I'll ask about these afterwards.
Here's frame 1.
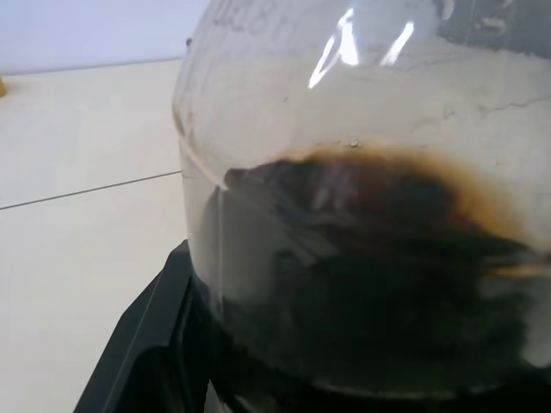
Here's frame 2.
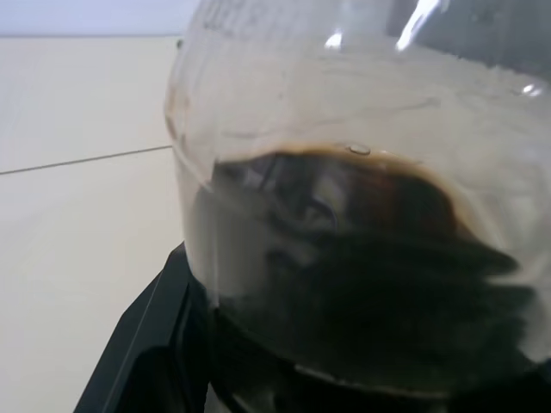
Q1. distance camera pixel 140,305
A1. 6.8cm.

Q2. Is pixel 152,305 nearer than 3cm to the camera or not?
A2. No.

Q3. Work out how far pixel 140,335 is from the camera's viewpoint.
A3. 6.2cm.

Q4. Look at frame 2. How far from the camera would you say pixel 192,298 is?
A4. 6.9cm.

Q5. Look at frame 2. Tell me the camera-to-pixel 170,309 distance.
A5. 6.6cm.

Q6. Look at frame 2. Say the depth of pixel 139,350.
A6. 6.0cm.

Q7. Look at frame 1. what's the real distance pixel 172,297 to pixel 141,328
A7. 0.8cm.

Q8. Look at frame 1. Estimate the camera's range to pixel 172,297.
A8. 6.7cm.

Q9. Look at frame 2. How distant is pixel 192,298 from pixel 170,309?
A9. 0.5cm.

